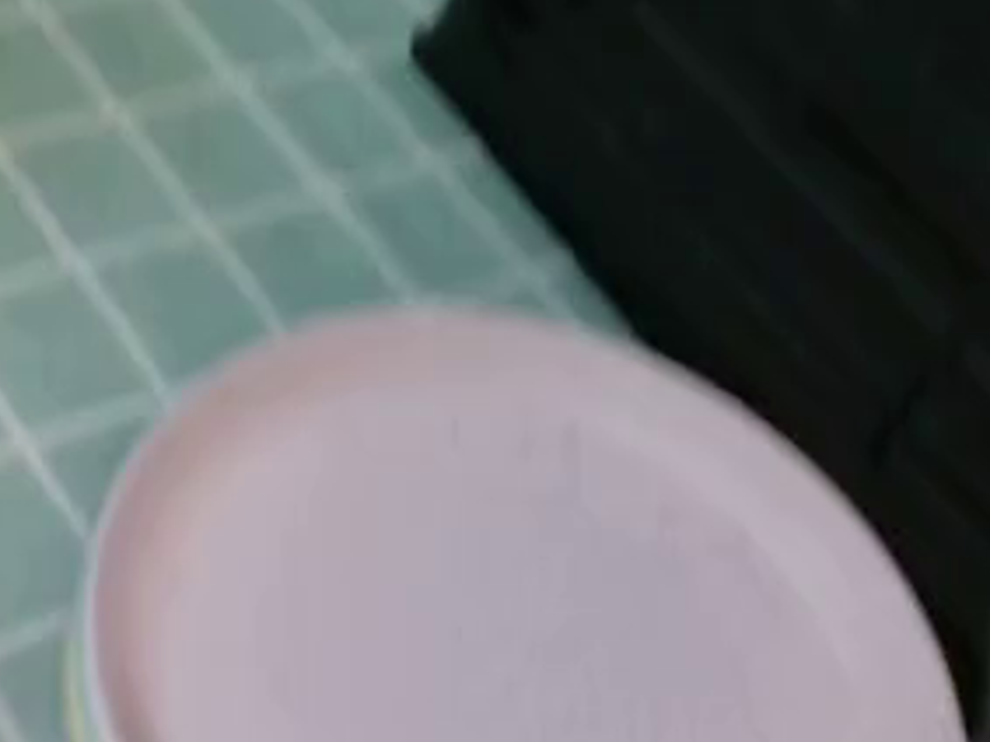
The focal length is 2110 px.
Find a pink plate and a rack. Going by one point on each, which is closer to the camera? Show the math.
Pink plate: pixel (474, 621), depth: about 47.8 cm
Rack: pixel (963, 169), depth: about 64.3 cm
Comparison: 47.8 < 64.3
Closer: pink plate
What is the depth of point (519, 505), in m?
0.51
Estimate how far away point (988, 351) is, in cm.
58.4
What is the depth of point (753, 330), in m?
0.56
